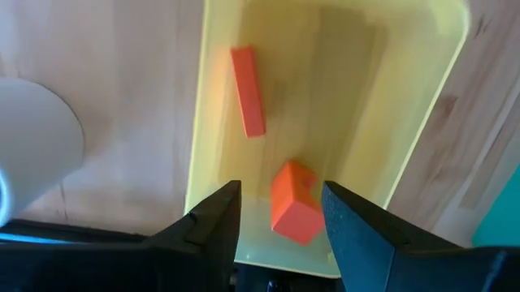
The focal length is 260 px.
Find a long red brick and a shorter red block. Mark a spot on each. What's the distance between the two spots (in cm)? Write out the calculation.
Long red brick: pixel (247, 92), depth ≈ 17.5 cm
Shorter red block: pixel (294, 202), depth ≈ 17.3 cm
Offset across the image ≈ 7.9 cm
Depth offset = 17.5 - 17.3 = 0.2 cm
Straight-line distance = √(offset across the image² + depth offset²) = √(7.9² + 0.2²) = 7.9 cm
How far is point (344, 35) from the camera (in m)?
0.19
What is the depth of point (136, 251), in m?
0.04
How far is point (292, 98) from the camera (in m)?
0.21
